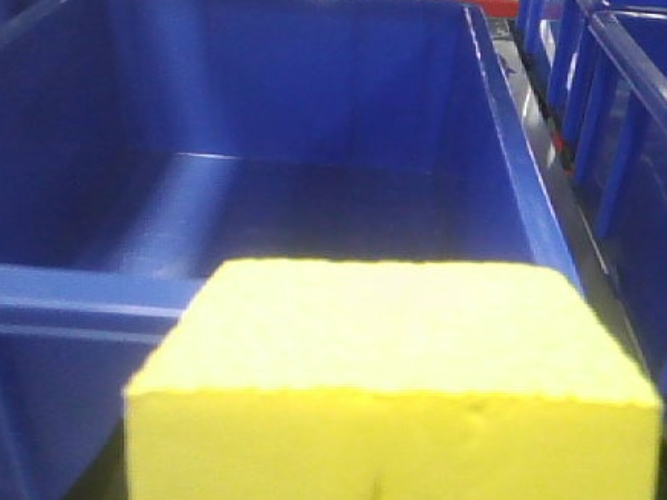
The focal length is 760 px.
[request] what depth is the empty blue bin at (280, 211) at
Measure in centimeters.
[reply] 68.3 centimetres
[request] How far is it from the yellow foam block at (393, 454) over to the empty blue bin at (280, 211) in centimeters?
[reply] 61.5 centimetres
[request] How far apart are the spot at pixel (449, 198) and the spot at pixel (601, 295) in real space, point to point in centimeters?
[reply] 15.1 centimetres
